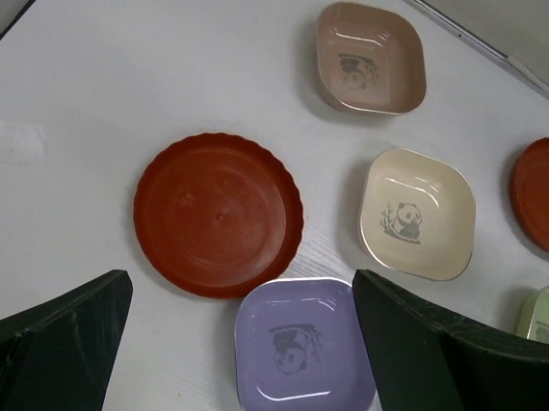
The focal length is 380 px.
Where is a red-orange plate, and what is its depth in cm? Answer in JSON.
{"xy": [219, 211], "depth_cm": 39.4}
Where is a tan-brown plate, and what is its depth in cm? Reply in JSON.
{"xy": [369, 47], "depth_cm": 48.1}
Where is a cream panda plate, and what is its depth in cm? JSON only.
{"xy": [418, 207], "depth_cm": 45.8}
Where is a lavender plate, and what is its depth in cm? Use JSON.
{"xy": [304, 372], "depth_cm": 38.5}
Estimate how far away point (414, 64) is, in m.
0.468
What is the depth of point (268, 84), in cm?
44.0
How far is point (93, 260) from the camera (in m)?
0.358
